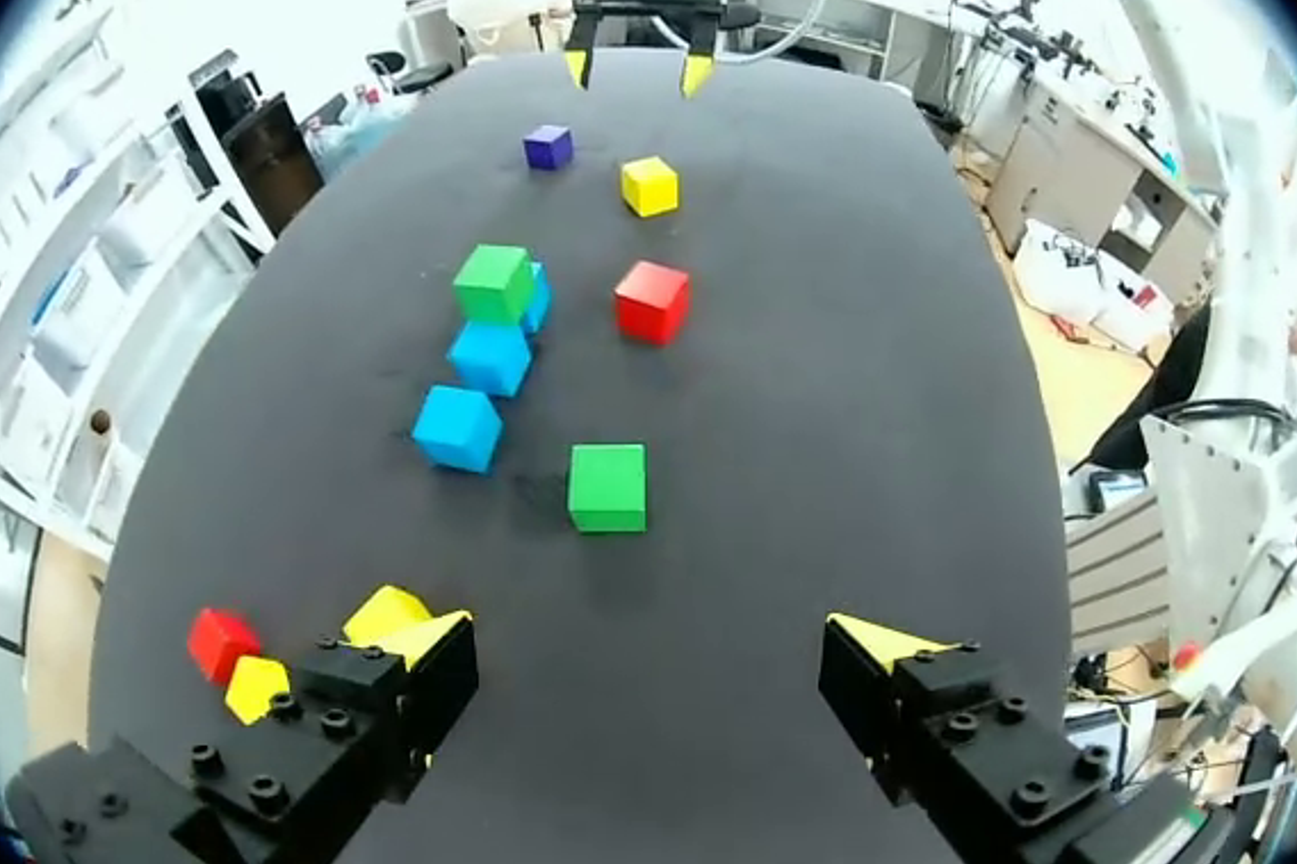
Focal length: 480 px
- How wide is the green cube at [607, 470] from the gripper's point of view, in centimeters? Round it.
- Maybe 3 cm.
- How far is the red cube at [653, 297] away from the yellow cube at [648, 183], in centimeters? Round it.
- Best guess: 12 cm.
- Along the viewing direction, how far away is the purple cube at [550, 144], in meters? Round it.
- Depth: 0.34 m.
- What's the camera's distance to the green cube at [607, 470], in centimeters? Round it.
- Maybe 20 cm.
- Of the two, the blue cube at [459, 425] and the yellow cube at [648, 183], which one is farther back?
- The yellow cube is further away.
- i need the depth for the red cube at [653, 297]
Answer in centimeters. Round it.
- Around 24 cm.
